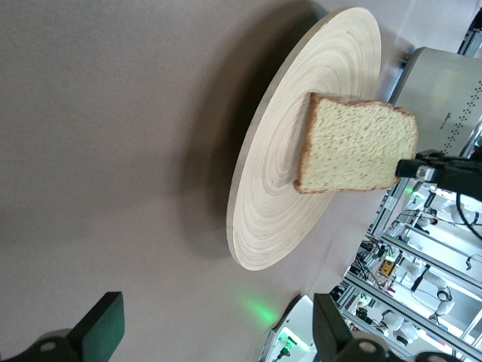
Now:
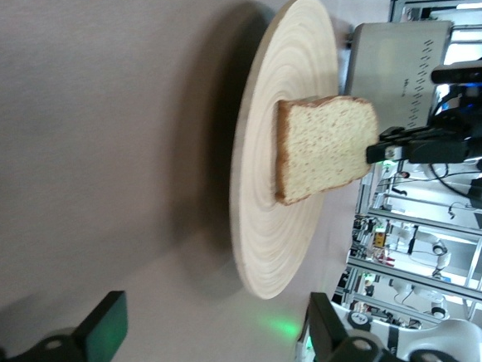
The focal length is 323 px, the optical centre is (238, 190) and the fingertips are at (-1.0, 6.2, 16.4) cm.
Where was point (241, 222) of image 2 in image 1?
[240, 190]
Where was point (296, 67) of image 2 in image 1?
[335, 72]
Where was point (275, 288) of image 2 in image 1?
[257, 264]
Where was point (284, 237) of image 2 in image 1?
[280, 224]
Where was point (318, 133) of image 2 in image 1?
[348, 132]
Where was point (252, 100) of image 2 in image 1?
[277, 88]
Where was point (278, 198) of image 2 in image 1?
[293, 184]
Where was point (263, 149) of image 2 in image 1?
[282, 136]
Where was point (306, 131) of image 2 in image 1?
[334, 127]
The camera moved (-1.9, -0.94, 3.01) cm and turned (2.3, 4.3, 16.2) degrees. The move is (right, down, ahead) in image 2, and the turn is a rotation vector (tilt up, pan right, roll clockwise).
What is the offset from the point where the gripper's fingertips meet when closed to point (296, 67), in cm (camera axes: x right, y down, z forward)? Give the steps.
In image 1: (335, 72)
Lens distortion: small
With the camera's turn undone = (335, 72) rotated by (-2.3, -4.3, -16.2) degrees = (275, 70)
Parallax in x = 275 - 296 = -21 px
Pixels from centre = 275 - 238 = 37 px
Depth = (focal length * move right - pixels from centre * move ahead) / parallax = (323 * (-1.9) - 37 * 3.01) / (-21) = (-613.7 - 111.37) / (-21) = -725.07 / (-21) = 34.5 cm
Right of the camera = (x - centre x) * depth / focal length = (296 - 238) * 34.5 / 323 = 6.2 cm
Down from the camera = (y - centre y) * depth / focal length = (67 - 190) * 34.5 / 323 = -13.1 cm
Offset = (right, down, depth) - fingertips = (6.2, -13.1, 34.5) - (-1.0, 6.2, 16.4) = (7.2, -19.3, 18.1) cm
Between the fingers? no
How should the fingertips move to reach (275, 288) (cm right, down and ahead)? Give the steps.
In image 1: (257, 264)
Lens distortion: small
With the camera's turn undone = (257, 264) rotated by (-2.3, -4.3, -16.2) degrees = (255, 272)
Parallax in x = 255 - 275 = -20 px
Pixels from centre = 255 - 238 = 17 px
Depth = (focal length * move right - pixels from centre * move ahead) / parallax = (323 * (-1.9) - 17 * 3.01) / (-20) = (-613.7 - 51.17) / (-20) = -664.87 / (-20) = 33.2 cm
Right of the camera = (x - centre x) * depth / focal length = (275 - 238) * 33.2 / 323 = 3.8 cm
Down from the camera = (y - centre y) * depth / focal length = (288 - 190) * 33.2 / 323 = 10.1 cm
Offset = (right, down, depth) - fingertips = (3.8, 10.1, 33.2) - (-1.0, 6.2, 16.4) = (4.8, 3.9, 16.8) cm
Between the fingers? no
